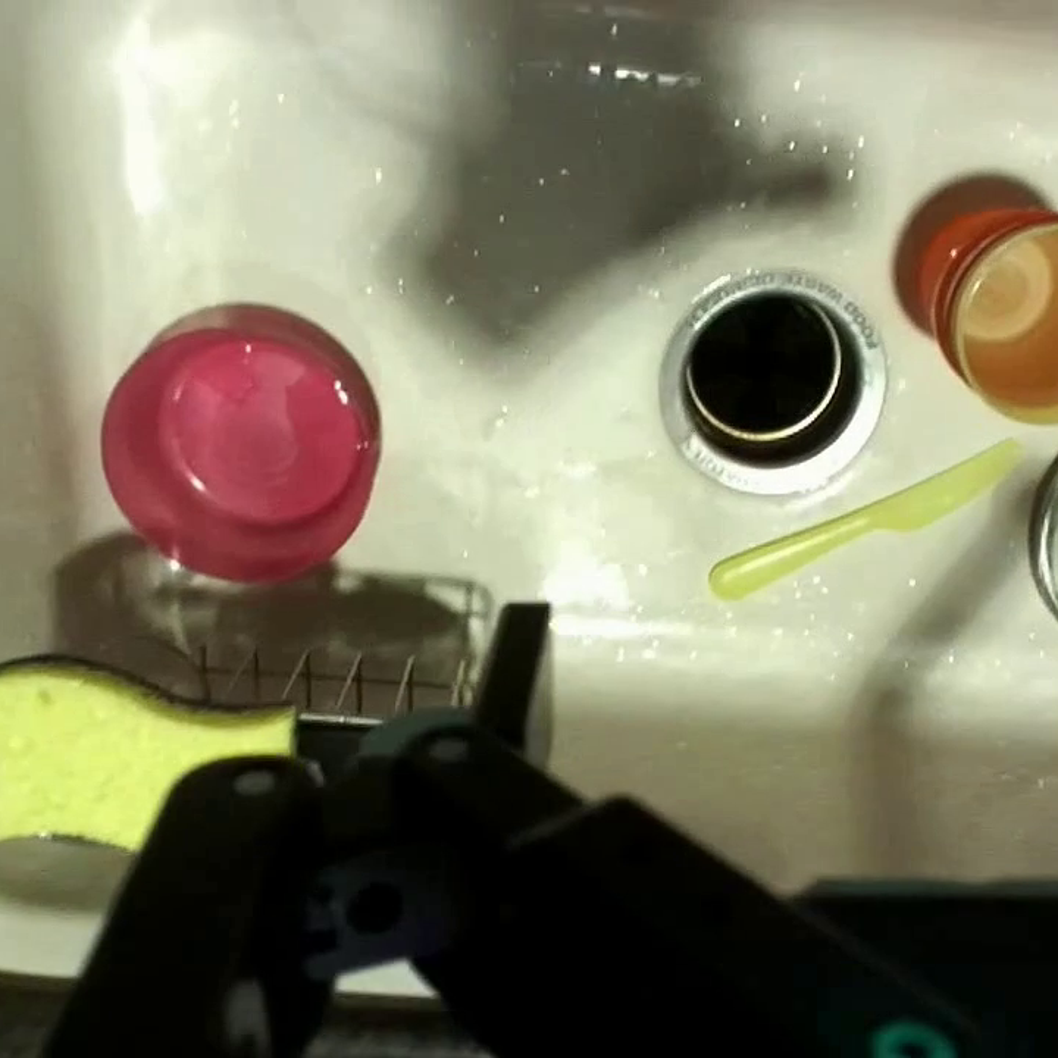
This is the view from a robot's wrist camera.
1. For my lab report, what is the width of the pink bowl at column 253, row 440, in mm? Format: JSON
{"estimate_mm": 122}
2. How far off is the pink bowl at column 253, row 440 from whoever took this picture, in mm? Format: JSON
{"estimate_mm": 529}
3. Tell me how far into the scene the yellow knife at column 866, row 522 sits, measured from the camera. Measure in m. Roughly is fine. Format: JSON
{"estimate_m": 0.56}
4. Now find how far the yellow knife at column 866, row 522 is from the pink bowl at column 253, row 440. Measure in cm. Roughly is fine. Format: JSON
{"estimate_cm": 31}
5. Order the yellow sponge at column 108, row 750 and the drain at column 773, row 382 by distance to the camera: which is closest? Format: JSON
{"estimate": "yellow sponge"}
